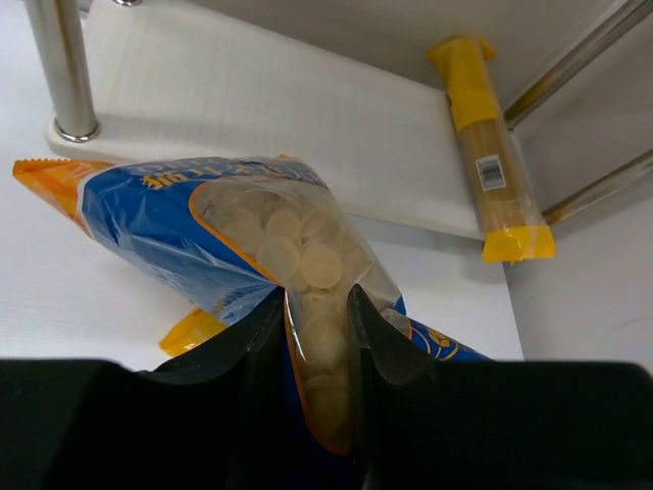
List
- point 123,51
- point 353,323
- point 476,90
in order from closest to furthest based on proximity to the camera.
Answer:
point 353,323 < point 123,51 < point 476,90

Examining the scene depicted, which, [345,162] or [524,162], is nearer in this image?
[345,162]

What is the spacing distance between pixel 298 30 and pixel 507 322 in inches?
17.02

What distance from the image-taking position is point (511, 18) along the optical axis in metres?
0.48

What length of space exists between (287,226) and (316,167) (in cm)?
23.6

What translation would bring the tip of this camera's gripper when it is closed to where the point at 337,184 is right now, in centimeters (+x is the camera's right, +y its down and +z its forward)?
(0.7, -7.3, 22.7)

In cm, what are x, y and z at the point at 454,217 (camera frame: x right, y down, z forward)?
(12.4, -2.5, 41.9)

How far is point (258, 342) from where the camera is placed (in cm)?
9.1

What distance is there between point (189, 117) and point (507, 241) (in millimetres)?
324

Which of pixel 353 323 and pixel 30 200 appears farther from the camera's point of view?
pixel 30 200

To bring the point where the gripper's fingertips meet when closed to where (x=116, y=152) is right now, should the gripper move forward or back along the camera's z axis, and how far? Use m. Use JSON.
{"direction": "forward", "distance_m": 0.154}

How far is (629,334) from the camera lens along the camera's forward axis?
388mm

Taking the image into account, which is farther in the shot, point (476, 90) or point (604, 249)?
point (476, 90)

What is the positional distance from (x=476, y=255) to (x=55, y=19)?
0.46 metres

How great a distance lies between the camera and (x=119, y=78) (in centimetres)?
33.0

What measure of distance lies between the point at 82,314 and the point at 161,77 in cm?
20.9

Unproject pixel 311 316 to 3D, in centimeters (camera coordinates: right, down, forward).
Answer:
(-0.8, 2.4, 12.8)

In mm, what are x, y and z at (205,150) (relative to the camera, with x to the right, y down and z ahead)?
(-109, -77, 335)

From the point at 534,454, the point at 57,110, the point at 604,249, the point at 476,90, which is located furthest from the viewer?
the point at 476,90

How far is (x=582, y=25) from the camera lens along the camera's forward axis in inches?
19.13

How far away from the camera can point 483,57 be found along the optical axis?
0.49 meters

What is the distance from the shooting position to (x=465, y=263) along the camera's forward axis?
494 millimetres

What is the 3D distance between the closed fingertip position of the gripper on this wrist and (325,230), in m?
0.02

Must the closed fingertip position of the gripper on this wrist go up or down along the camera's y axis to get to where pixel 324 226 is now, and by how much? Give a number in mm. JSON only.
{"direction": "up", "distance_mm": 25}

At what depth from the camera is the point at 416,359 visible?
8.0cm

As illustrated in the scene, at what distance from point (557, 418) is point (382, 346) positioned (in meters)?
0.06

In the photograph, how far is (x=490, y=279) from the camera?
50.1cm
